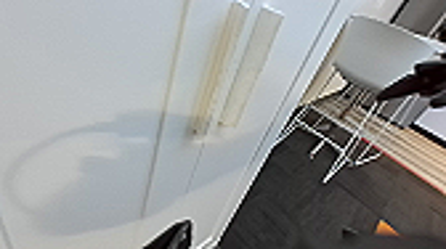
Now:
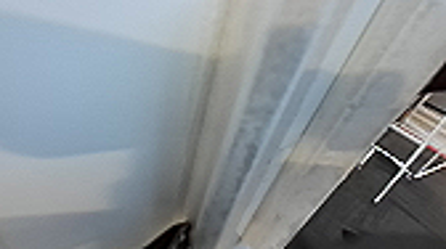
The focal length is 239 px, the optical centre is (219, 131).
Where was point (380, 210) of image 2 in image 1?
[327, 189]
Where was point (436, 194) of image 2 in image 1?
[370, 178]
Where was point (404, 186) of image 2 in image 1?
[346, 172]
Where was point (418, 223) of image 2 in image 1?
[355, 199]
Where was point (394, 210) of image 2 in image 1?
[337, 189]
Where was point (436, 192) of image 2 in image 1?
[370, 176]
